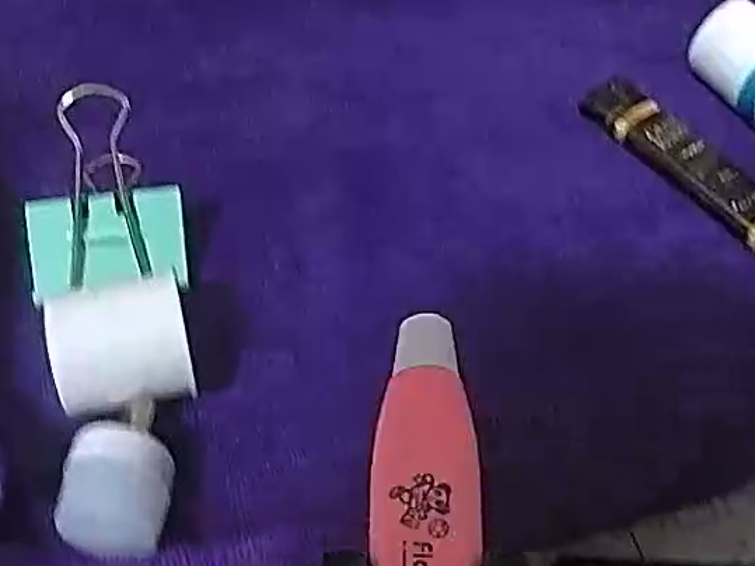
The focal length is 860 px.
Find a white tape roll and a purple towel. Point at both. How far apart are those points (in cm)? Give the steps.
White tape roll: at (118, 343), depth ≈ 17.9 cm
Purple towel: at (374, 142), depth ≈ 25.7 cm
Offset in the image plane ≈ 8.2 cm
Depth offset = 25.7 − 17.9 = 7.8 cm
Straight-line distance = √(offset in the image plane² + depth offset²) = √(8.2² + 7.8²) = 11.3 cm
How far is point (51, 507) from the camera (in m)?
0.175
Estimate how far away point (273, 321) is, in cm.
21.7
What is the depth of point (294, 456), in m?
0.198
